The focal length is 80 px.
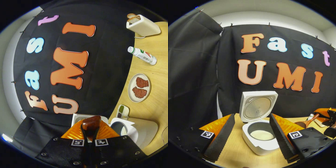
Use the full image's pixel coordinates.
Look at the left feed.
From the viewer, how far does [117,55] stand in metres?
0.562

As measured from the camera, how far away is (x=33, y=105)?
0.800m

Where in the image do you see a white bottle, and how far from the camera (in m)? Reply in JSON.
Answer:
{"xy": [142, 55], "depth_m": 0.251}

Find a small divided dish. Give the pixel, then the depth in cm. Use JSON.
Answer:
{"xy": [122, 111], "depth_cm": 52.6}

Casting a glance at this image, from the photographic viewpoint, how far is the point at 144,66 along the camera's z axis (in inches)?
14.16

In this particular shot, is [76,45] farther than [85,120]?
Yes

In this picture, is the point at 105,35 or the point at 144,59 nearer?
the point at 144,59

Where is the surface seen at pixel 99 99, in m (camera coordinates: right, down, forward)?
(0.162, 0.177, 0.734)

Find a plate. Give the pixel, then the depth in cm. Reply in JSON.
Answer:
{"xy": [139, 88], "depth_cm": 39.3}

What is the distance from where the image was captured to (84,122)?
97 mm

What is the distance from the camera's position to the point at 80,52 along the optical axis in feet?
1.855

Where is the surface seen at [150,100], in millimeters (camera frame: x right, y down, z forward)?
(368, 103, 279)

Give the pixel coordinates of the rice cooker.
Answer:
(125,129)

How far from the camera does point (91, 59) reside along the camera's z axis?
587mm

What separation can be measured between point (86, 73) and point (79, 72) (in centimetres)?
6.1

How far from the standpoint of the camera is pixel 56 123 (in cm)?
87.4

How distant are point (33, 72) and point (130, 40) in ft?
3.417

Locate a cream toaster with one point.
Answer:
(143, 27)

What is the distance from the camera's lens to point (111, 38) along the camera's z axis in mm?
507

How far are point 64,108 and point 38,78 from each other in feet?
1.531

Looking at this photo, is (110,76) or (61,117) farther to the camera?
(61,117)

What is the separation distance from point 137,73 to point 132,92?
171mm
